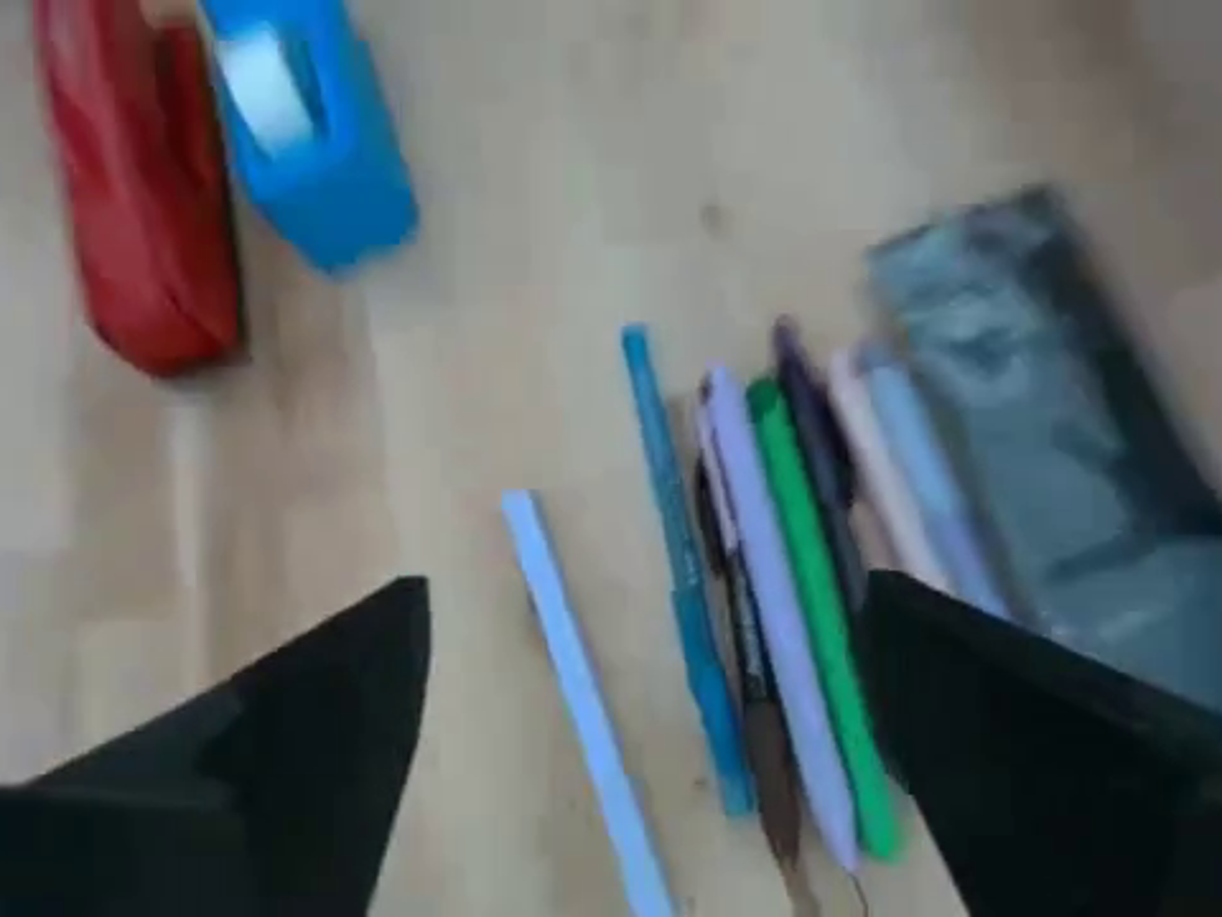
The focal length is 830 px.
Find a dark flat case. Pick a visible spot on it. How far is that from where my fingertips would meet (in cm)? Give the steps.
Where the fingertips would meet: at (648, 604), depth ~ 10.9 cm
Dark flat case: at (1070, 436), depth ~ 22.4 cm
Forward = object depth - fingertip depth = 22.4 - 10.9 = 11.5 cm
Right of the fingertips ~ 12.7 cm
Down from the fingertips ~ -2.6 cm
Straight-line distance = sqrt(forward**2 + right**2 + down**2) = sqrt(11.5**2 + 12.7**2 + (-2.6)**2) = 17.3 cm
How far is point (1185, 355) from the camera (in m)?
0.233
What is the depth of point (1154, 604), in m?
0.212
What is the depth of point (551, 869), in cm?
23.9
